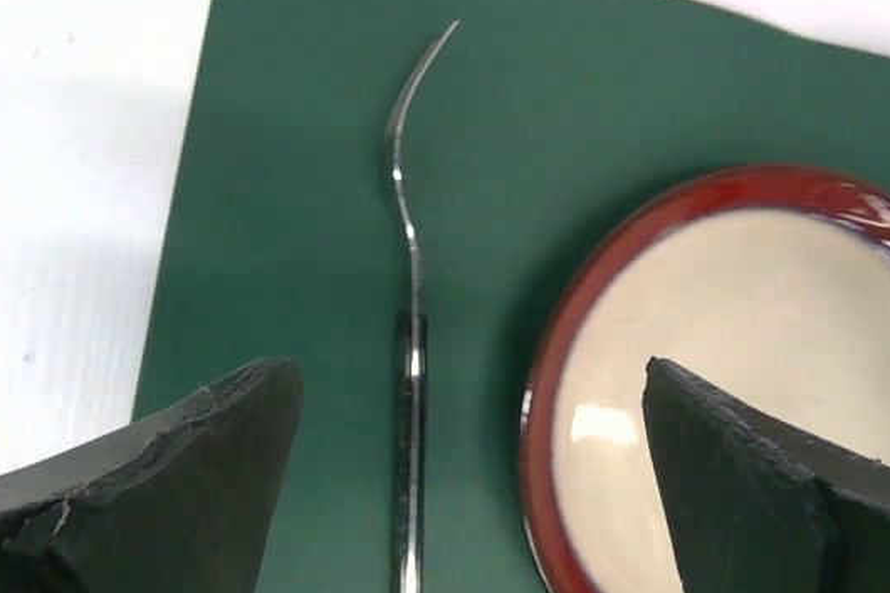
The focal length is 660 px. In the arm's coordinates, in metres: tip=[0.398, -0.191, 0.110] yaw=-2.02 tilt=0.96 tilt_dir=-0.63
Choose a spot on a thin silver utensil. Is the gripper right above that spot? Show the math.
Thin silver utensil: at (407, 523)
Going straight down, the gripper lands at: (412, 358)
Error right in the image ≈ -0.001 m
Error up in the image ≈ -0.058 m
Image right, in the arm's axes = (cos(yaw), sin(yaw)) = (cos(-2.02), sin(-2.02)) = (-0.434, -0.901)
Image up, in the arm's axes = (-sin(yaw), cos(yaw)) = (0.901, -0.434)
Move = error right · image right + error up · image up = -0.001 · (-0.434, -0.901) + (-0.058) · (0.901, -0.434) = (-0.052, 0.026) m
Goal = tip + move = (0.398, -0.191) + (-0.052, 0.026) = (0.346, -0.165) m
Length of the move = √((-0.052)² + 0.026²) = 0.058 m
Lined up (within 0.02 m)? 0.058 ≥ 0.02, so no
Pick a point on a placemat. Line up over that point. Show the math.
Placemat: at (578, 94)
Going straight down, the gripper lands at: (412, 358)
Error right in the image ≈ 0.063 m
Error up in the image ≈ 0.099 m
Image right, in the arm's axes = (cos(yaw), sin(yaw)) = (cos(-2.02), sin(-2.02)) = (-0.434, -0.901)
Image up, in the arm's axes = (-sin(yaw), cos(yaw)) = (0.901, -0.434)
Move = error right · image right + error up · image up = 0.063 · (-0.434, -0.901) + 0.099 · (0.901, -0.434) = (0.062, -0.100) m
Goal = tip + move = (0.398, -0.191) + (0.062, -0.100) = (0.460, -0.291) m
Length of the move = √(0.062² + (-0.100)²) = 0.118 m
Lined up to begin with (within 0.02 m)? 0.118 ≥ 0.02, so no
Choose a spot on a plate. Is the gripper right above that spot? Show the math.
Plate: at (795, 286)
Going straight down, the gripper lands at: (412, 358)
Error right in the image ≈ 0.147 m
Error up in the image ≈ 0.027 m
Image right, in the arm's axes = (cos(yaw), sin(yaw)) = (cos(-2.02), sin(-2.02)) = (-0.434, -0.901)
Image up, in the arm's axes = (-sin(yaw), cos(yaw)) = (0.901, -0.434)
Move = error right · image right + error up · image up = 0.147 · (-0.434, -0.901) + 0.027 · (0.901, -0.434) = (-0.039, -0.144) m
Goal = tip + move = (0.398, -0.191) + (-0.039, -0.144) = (0.359, -0.335) m
Length of the move = √((-0.039)² + (-0.144)²) = 0.149 m
Lined up (within 0.02 m)? 0.149 ≥ 0.02, so no
